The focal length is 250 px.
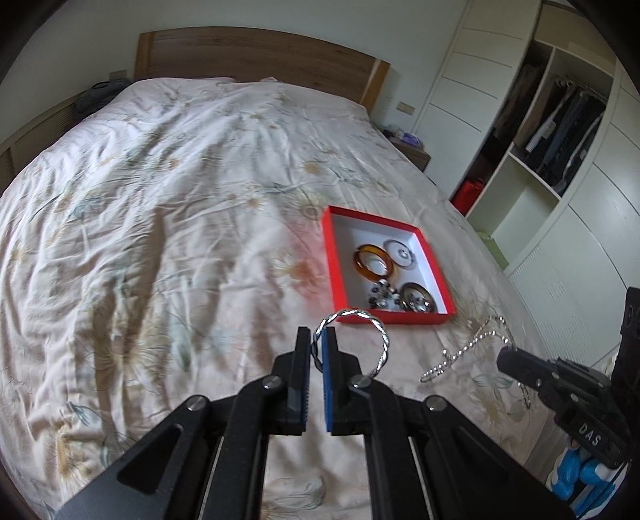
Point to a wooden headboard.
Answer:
(256,56)

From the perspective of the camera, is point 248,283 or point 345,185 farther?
point 345,185

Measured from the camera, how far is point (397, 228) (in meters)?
0.47

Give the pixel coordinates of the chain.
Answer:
(466, 346)

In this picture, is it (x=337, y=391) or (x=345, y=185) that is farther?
(x=345, y=185)

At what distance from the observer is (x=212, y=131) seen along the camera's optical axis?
619 mm

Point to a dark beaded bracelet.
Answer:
(380, 295)

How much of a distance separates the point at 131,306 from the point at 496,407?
1.858 feet

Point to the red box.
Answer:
(340,264)

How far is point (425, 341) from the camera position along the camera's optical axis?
13.41 inches

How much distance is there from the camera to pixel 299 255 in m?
0.38

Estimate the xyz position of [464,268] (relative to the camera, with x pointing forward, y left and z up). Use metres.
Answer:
(0.491, -0.338, 0.003)

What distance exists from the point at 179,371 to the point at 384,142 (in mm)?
1271

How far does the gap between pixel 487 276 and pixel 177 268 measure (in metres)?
0.63

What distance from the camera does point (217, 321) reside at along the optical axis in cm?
28.2

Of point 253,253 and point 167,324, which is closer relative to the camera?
point 167,324

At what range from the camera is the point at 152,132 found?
539 millimetres

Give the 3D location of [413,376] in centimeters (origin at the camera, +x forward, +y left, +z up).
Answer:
(29.1, -13.0, -14.4)

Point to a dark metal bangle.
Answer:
(417, 297)

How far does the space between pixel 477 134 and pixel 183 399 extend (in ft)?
6.33

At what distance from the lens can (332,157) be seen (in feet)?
2.31

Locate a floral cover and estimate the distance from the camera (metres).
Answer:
(180, 200), 0.365 metres

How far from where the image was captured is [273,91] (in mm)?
1066
